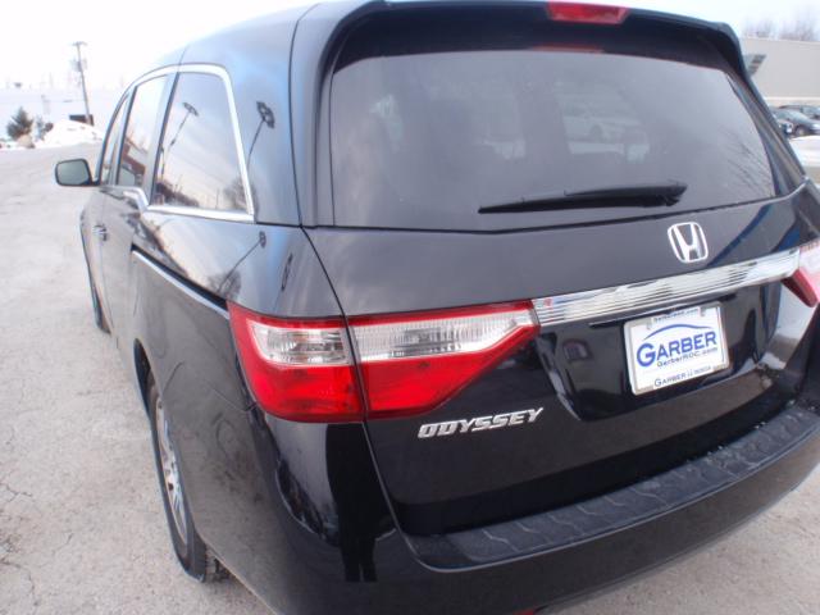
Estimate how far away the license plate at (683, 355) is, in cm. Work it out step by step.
Endpoints: (627, 360), (726, 336)
Actual size ~ 22.8 cm
Size in pixels = sqrt((726 - 627)**2 + (360 - 336)**2) = 102 px
Focal length ~ 660 px
Depth = focal length * actual size / size in pixels = 660 * 22.8 / 102 = 147.5 cm
